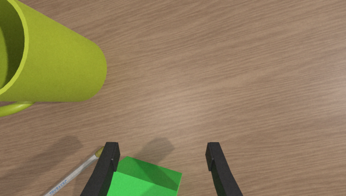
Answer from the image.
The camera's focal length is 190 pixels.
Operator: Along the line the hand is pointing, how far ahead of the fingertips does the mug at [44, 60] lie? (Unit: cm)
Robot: 2.1 cm
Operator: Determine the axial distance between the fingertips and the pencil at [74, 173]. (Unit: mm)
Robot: 24 mm
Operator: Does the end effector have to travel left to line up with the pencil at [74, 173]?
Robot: Yes
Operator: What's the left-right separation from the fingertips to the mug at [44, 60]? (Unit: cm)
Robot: Left 7.9 cm
